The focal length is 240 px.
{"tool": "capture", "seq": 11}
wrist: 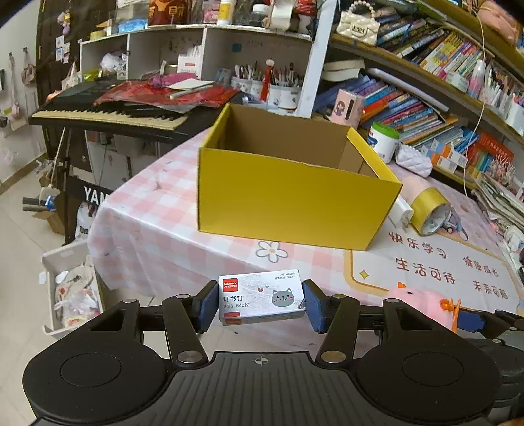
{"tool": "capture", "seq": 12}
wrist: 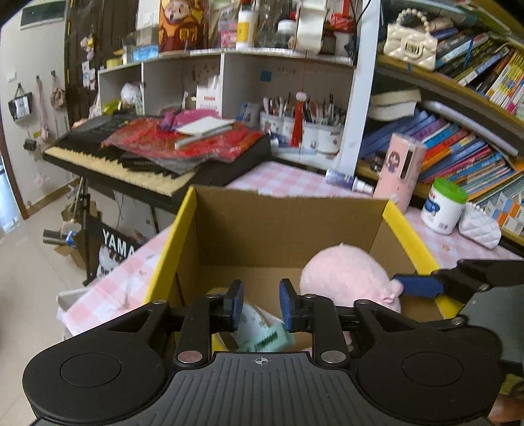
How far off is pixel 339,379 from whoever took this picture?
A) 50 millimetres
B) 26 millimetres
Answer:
A
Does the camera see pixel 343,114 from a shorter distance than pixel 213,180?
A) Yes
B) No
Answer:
B
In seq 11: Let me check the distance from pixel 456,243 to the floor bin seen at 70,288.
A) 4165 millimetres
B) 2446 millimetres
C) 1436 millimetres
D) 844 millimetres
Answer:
C
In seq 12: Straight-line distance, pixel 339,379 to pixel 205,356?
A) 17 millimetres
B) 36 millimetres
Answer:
B
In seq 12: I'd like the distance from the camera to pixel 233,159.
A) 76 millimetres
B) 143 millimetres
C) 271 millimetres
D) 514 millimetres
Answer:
D
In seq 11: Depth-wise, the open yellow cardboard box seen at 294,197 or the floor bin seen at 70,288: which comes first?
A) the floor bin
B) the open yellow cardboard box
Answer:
B
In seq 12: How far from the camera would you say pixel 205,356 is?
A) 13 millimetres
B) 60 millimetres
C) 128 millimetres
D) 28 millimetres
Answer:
B
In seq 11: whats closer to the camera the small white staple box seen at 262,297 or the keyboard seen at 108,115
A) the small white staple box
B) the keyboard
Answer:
A
